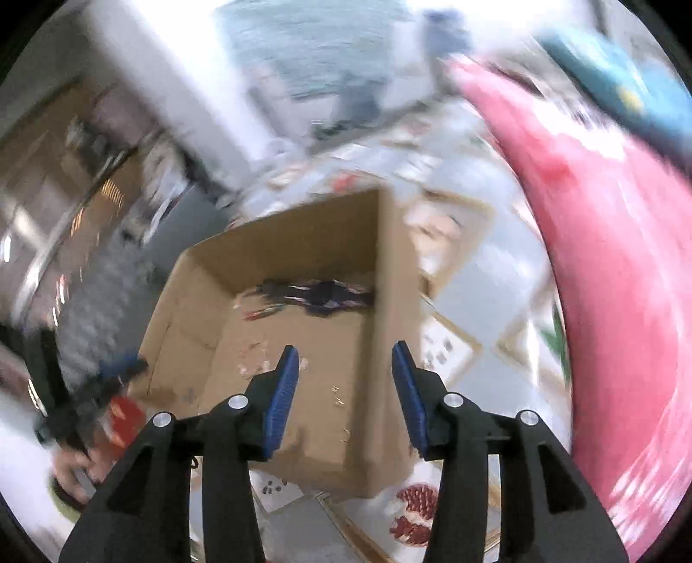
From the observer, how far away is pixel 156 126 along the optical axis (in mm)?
1443

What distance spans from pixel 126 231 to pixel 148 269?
0.566 m

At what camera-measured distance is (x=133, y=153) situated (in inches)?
71.83

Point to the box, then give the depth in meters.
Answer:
(303,242), 0.287 meters

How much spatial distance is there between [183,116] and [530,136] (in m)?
2.008

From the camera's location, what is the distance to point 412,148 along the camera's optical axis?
410 millimetres

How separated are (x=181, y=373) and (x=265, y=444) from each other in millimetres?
307

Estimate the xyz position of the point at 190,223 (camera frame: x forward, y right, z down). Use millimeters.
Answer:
(1443, -950, -395)

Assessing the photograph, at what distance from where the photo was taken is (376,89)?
1.619 meters

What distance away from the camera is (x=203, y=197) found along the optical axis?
1450mm

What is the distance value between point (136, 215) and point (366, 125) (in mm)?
2336

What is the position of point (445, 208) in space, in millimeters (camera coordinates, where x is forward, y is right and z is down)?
(300, 126, -95)

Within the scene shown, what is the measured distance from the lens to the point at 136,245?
204.0 centimetres

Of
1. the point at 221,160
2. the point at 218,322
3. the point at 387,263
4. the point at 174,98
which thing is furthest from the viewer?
the point at 221,160

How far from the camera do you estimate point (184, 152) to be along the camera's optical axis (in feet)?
5.276

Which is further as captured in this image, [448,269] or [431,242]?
[431,242]

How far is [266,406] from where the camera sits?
7.6 cm

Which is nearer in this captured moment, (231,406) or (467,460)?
(467,460)
